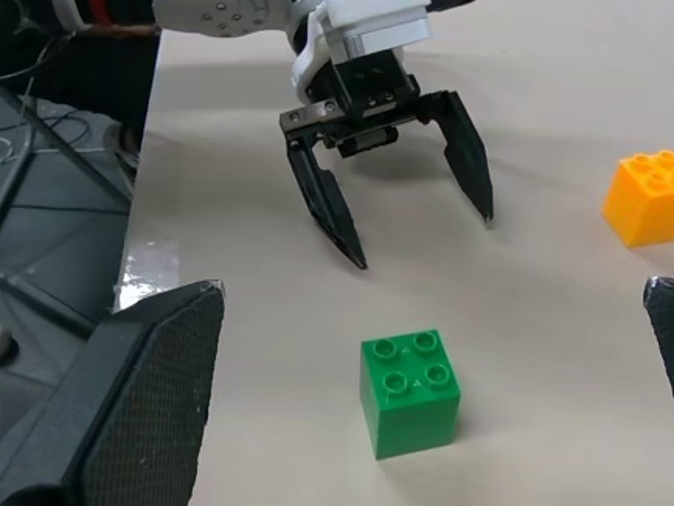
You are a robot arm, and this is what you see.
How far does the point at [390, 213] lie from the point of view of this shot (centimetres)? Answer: 33.4 cm
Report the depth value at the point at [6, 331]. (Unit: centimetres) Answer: 104.8 cm
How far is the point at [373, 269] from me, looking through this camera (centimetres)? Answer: 30.5 cm
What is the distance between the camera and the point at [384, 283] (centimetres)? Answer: 29.8 cm
